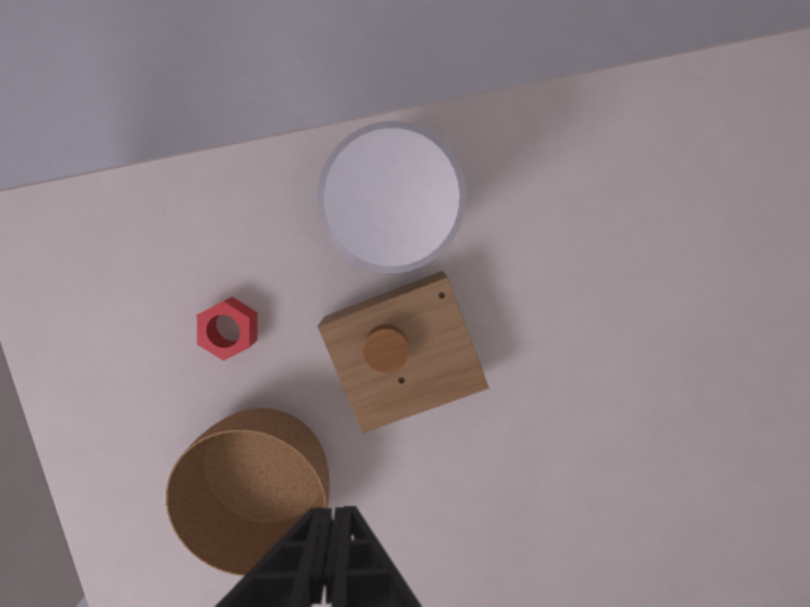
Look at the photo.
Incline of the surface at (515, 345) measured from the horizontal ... 0°
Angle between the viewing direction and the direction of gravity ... 11°
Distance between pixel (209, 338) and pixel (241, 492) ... 134 millimeters
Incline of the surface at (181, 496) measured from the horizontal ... 86°
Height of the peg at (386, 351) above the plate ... 15 millimeters
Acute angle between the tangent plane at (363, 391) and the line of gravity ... 90°
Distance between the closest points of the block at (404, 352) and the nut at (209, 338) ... 50 millimeters
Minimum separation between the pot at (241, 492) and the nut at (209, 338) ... 41 millimeters
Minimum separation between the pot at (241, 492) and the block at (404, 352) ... 37 millimeters
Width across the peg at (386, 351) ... 30 millimeters
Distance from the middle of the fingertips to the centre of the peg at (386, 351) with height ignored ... 18 millimeters
